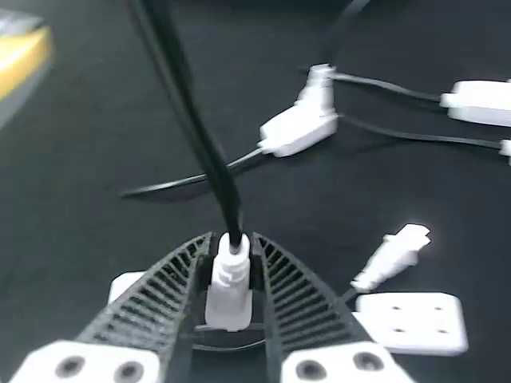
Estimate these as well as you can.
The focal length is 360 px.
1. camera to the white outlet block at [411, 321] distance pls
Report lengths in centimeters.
19.4cm
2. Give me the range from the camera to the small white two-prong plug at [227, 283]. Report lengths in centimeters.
12.0cm
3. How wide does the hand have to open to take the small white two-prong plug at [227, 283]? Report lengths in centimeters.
1.3cm
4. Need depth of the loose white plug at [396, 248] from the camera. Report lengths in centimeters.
22.5cm
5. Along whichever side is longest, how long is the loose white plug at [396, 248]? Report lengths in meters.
0.056m
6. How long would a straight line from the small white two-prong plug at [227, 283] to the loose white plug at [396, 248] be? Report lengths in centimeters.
14.4cm
